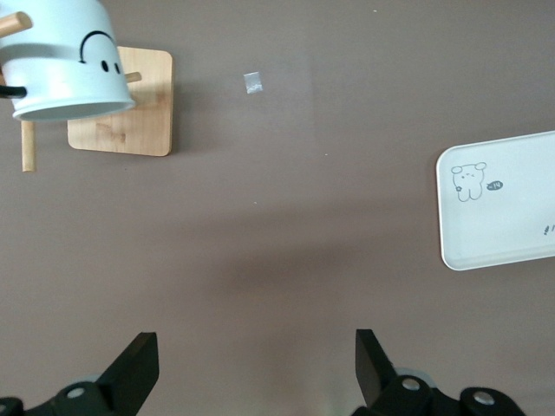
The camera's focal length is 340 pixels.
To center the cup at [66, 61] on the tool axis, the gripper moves 6.0 in left and 6.6 in up.
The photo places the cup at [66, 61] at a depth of 10.0 in.
